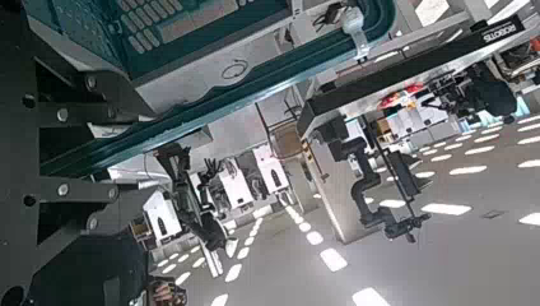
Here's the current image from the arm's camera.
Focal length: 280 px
<question>Looking at this photo, what's the depth of point (161, 282)? Use centimeters.</question>
<answer>102.1 cm</answer>
<question>Could you figure out which of point (134, 288) and point (201, 222) is farther away?</question>
<answer>point (201, 222)</answer>
<question>Tell me how far it is between point (343, 101) and point (134, 288). Use centimeters.</question>
<answer>119.9 cm</answer>
